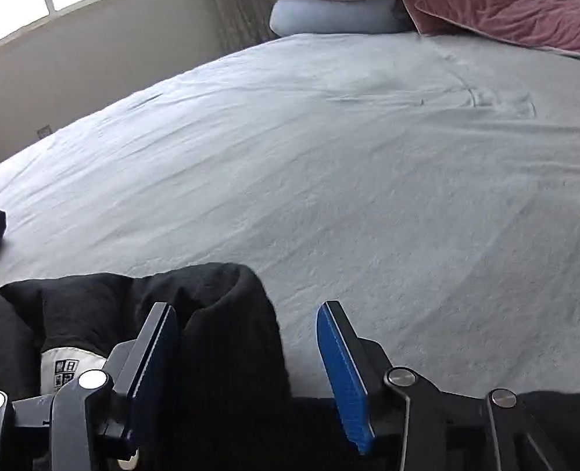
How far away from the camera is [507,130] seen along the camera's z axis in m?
0.36

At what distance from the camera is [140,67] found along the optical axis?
1.75 metres

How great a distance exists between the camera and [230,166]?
0.41m

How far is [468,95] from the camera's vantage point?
46.4 cm

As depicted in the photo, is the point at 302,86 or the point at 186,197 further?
the point at 302,86

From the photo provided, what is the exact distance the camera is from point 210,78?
2.780 ft

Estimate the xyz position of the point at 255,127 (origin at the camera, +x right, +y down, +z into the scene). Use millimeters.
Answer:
(-48, -154, 496)

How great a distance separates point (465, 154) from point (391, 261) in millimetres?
176

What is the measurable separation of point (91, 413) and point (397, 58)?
2.678 ft

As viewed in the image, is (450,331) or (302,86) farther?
(302,86)

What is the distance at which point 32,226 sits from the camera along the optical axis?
39.7 centimetres

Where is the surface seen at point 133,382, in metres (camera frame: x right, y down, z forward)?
(-0.036, 0.035, 0.073)

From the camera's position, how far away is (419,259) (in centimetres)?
23.8

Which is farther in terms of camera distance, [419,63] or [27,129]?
[27,129]

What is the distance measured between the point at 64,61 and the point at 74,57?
0.207 feet

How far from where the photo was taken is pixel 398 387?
7.5 centimetres

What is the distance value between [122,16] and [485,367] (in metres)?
2.16
